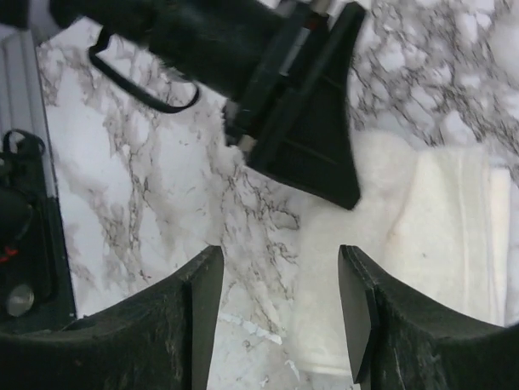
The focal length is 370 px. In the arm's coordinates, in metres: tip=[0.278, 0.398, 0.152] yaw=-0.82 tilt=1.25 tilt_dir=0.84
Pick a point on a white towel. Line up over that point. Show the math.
White towel: pixel (424, 223)
Going straight down, the gripper lands at: (332, 290)
Gap right in the picture ≈ 0.066 m
Gap up in the picture ≈ 0.045 m
Picture right, in the arm's axes = (cos(yaw), sin(yaw)) = (cos(-0.82), sin(-0.82)) = (0.682, -0.731)
Picture up, in the arm's axes = (-sin(yaw), cos(yaw)) = (0.731, 0.682)
Move = gap right · picture right + gap up · picture up = 0.066 · (0.682, -0.731) + 0.045 · (0.731, 0.682) = (0.078, -0.018) m
Target = tip + move = (0.278, 0.398) + (0.078, -0.018) = (0.356, 0.380) m
Distance to move = √(0.078² + (-0.018)²) = 0.080 m
Lined up already (within 0.02 m)? 0.080 ≥ 0.02, so no
